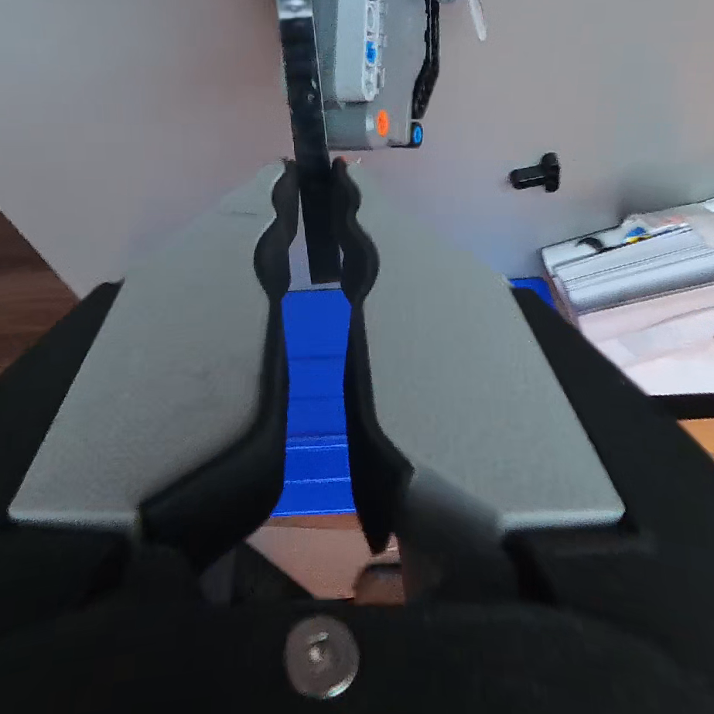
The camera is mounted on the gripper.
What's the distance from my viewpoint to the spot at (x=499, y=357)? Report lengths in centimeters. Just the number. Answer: 8.6
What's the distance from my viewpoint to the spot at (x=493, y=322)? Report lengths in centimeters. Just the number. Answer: 9.1
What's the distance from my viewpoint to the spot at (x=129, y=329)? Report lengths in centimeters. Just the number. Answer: 8.6
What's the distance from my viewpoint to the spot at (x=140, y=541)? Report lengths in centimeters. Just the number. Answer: 6.7
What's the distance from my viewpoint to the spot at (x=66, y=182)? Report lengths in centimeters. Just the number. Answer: 29.3
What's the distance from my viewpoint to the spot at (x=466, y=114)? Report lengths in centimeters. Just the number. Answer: 27.1
